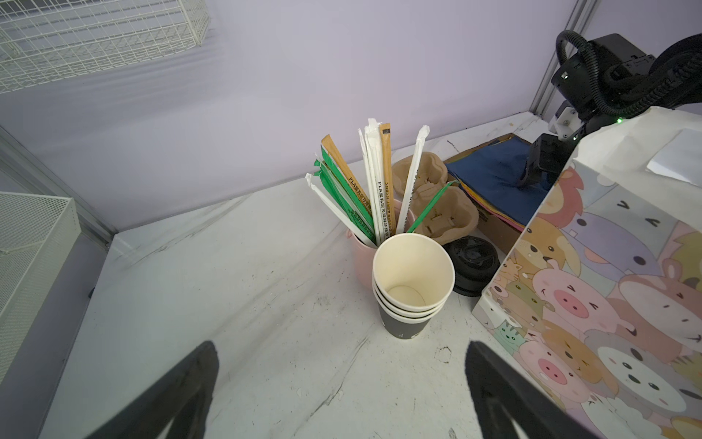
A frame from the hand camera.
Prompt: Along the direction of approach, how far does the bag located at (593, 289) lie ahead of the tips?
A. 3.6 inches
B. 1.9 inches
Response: A. 3.6 inches

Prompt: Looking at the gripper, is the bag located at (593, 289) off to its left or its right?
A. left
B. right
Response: B. right

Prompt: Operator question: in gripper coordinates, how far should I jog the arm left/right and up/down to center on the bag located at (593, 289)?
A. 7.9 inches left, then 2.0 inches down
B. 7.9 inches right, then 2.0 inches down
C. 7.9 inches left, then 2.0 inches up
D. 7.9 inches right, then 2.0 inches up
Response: B. 7.9 inches right, then 2.0 inches down

